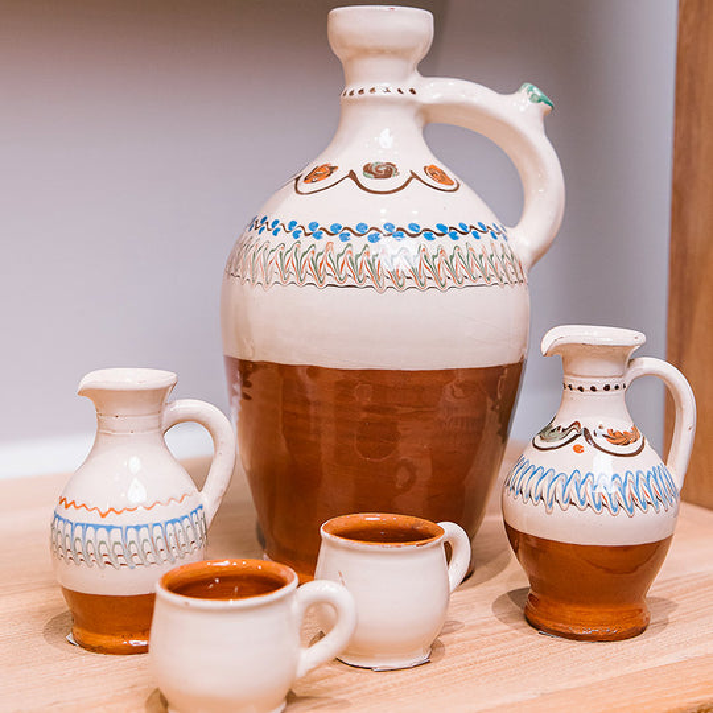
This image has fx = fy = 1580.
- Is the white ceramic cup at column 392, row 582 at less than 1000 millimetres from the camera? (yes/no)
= yes
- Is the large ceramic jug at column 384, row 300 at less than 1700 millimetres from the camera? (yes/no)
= yes
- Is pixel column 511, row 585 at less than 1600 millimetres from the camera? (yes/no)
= yes
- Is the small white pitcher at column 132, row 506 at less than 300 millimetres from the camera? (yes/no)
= no
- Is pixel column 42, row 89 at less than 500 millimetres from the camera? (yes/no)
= no
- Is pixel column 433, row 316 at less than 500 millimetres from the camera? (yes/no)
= no
